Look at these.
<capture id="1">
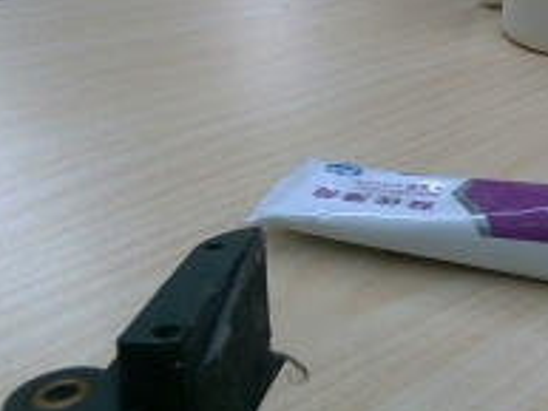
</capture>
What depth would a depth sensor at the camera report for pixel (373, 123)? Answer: It's roughly 264 mm from the lens.
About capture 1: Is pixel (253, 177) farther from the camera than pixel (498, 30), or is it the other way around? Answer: Probably pixel (498, 30).
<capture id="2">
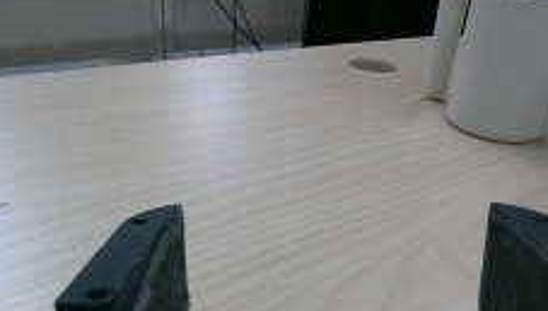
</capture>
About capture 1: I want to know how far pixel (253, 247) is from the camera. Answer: 95 mm from the camera.
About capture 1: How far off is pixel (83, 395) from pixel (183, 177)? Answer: roughly 172 mm
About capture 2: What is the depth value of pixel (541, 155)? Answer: Close to 346 mm.
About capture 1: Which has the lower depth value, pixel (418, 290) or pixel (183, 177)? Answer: The nearer one is pixel (418, 290).
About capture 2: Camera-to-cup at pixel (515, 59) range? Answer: Depth: 332 mm.
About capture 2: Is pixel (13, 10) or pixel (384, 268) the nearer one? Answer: Going with pixel (384, 268).
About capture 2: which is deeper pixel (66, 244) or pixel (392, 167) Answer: It's pixel (392, 167).
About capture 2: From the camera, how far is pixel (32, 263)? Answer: It's roughly 204 mm from the lens.
